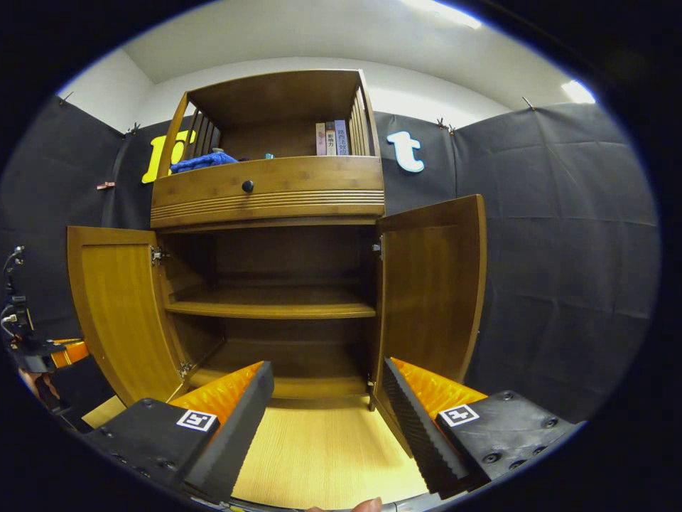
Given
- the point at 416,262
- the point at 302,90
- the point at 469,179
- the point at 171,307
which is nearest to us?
the point at 416,262

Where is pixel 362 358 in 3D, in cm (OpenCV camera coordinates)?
(8.5, 41.9, 74.9)

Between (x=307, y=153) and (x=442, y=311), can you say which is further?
(x=307, y=153)

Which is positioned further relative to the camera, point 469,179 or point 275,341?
point 469,179

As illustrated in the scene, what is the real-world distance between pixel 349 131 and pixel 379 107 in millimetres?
642

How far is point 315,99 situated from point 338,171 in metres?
0.478

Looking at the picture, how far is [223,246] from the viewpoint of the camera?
797 mm

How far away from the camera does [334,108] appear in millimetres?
706

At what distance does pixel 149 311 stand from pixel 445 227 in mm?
592

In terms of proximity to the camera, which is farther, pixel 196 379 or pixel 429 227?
pixel 196 379

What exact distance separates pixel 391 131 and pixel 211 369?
4.891ft

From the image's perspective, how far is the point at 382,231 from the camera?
0.451 m

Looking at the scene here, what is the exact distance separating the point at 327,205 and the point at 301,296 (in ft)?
1.083

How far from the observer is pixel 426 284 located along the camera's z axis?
302mm

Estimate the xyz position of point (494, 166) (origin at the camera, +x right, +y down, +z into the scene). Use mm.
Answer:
(798, -521, 885)

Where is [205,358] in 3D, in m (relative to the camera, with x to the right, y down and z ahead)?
(-0.456, 0.397, 0.602)

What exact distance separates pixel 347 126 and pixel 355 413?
1108mm

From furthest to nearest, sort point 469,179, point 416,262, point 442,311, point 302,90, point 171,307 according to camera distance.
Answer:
point 469,179 → point 302,90 → point 171,307 → point 416,262 → point 442,311

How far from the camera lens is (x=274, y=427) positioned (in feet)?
1.426

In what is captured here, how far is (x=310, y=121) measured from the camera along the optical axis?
0.799 metres

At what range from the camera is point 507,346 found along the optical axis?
775mm

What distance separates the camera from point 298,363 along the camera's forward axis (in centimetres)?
69.7

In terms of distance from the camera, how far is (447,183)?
1140 millimetres
